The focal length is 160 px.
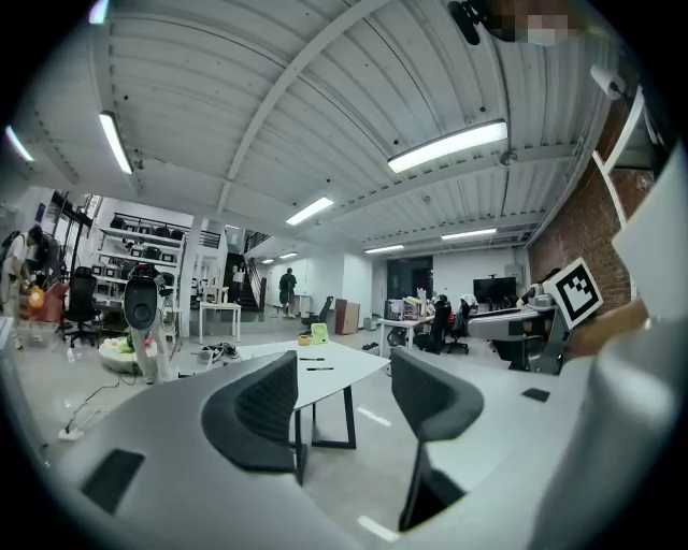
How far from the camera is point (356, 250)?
15.940ft

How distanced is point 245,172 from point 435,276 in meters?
5.46

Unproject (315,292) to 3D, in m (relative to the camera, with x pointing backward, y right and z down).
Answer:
(-4.974, -0.930, 0.564)

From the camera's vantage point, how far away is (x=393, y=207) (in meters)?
2.96

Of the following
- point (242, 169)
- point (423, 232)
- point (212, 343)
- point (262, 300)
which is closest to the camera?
point (242, 169)

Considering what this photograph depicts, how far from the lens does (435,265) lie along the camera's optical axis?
15.926ft

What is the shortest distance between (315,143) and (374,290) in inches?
174.87

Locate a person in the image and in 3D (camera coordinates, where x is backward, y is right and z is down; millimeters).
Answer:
(287, 289), at (-4597, -1696, 437)

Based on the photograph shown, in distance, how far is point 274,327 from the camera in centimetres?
394.5

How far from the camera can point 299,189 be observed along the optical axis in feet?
8.13

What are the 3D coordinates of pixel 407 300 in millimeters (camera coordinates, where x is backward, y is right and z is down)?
(-2421, 974, 400)

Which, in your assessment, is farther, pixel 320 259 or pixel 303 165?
pixel 320 259

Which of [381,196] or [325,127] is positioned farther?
[381,196]

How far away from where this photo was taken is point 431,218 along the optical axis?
3225 mm

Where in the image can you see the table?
[345,379]

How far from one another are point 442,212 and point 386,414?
3469 millimetres

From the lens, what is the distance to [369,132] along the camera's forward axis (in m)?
1.41

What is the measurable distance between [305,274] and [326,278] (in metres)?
0.87

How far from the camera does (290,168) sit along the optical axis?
197.5 centimetres
